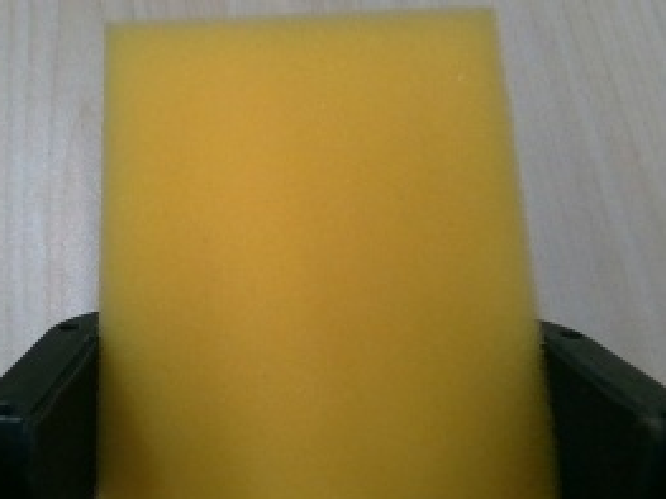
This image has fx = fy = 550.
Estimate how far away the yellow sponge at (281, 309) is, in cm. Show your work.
True size: about 5.9 cm
Edge pixels: (102, 309), (533, 309)
Size in pixels = 533 - 102 = 431 px
Distance = focal length * true size / size in pixels = 550 * 5.9 / 431 = 7.5 cm
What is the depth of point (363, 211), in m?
0.08
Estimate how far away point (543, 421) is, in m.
0.07
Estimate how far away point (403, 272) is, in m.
0.07
